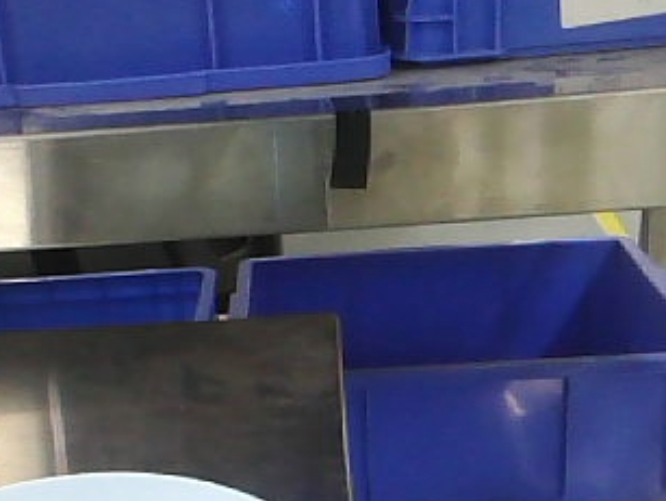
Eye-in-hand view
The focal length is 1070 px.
farther from viewpoint point (31, 7) vs point (369, 484): point (369, 484)
distance camera to point (291, 92): 26.0in
point (645, 172) depth: 20.6in
relative depth point (645, 437) wrt point (515, 48): 12.1in
point (417, 341) distance from viewpoint: 48.5in
